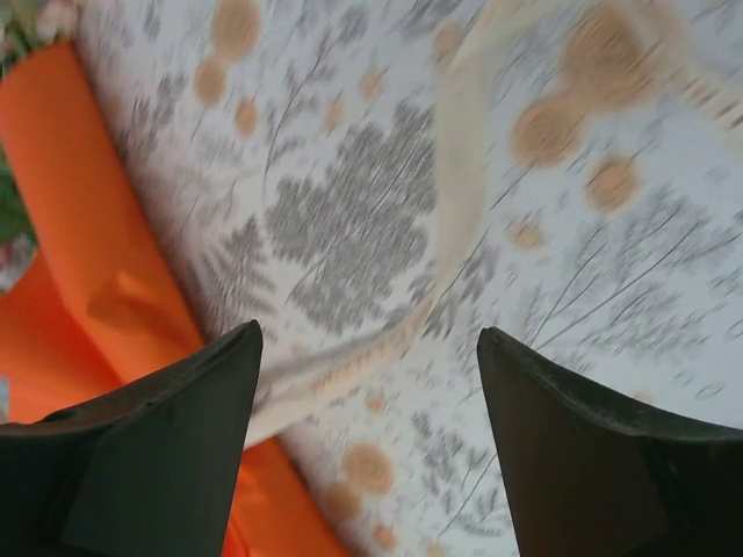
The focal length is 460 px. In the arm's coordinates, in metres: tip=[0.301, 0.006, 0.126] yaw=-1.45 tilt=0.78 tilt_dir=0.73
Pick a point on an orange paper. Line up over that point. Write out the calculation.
Orange paper: at (96, 316)
Spot straight below the gripper: (477, 266)
Gap right in the image ≈ -0.222 m
Gap up in the image ≈ -0.042 m
Image right, in the arm's axes = (cos(yaw), sin(yaw)) = (cos(-1.45), sin(-1.45)) = (0.121, -0.993)
Image up, in the arm's axes = (-sin(yaw), cos(yaw)) = (0.993, 0.121)
Move = gap right × image right + gap up × image up = -0.222 × (0.121, -0.993) + (-0.042) × (0.993, 0.121) = (-0.069, 0.215) m
New position = tip + move = (0.301, 0.006) + (-0.069, 0.215) = (0.232, 0.221) m
Length of the move = √((-0.069)² + 0.215²) = 0.226 m
Lined up before moving (within 0.02 m)? 0.226 ≥ 0.02, so no
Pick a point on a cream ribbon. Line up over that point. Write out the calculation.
Cream ribbon: at (460, 116)
Spot straight below the gripper: (477, 266)
Gap right in the image ≈ -0.013 m
Gap up in the image ≈ 0.077 m
Image right, in the arm's axes = (cos(yaw), sin(yaw)) = (cos(-1.45), sin(-1.45)) = (0.121, -0.993)
Image up, in the arm's axes = (-sin(yaw), cos(yaw)) = (0.993, 0.121)
Move = gap right × image right + gap up × image up = -0.013 × (0.121, -0.993) + 0.077 × (0.993, 0.121) = (0.075, 0.022) m
New position = tip + move = (0.301, 0.006) + (0.075, 0.022) = (0.376, 0.028) m
Length of the move = √(0.075² + 0.022²) = 0.078 m
Lined up before moving (within 0.02 m)? 0.078 ≥ 0.02, so no
